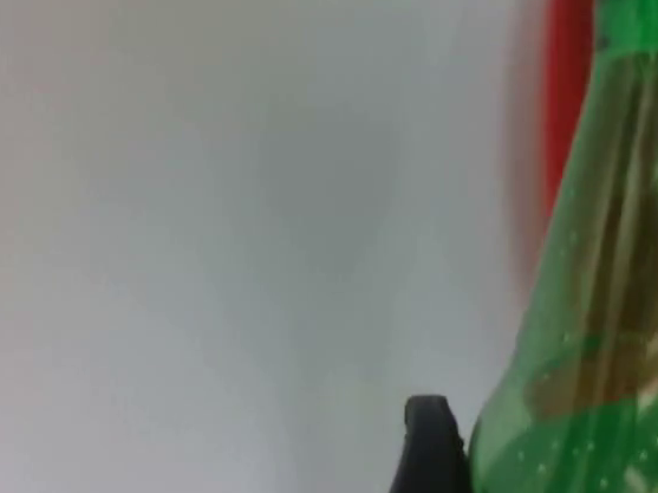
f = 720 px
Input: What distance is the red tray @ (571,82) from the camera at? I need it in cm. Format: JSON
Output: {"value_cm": 25.1}
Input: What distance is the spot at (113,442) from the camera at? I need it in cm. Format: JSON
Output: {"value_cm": 26.0}
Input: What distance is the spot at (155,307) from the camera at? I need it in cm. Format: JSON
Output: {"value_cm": 25.9}
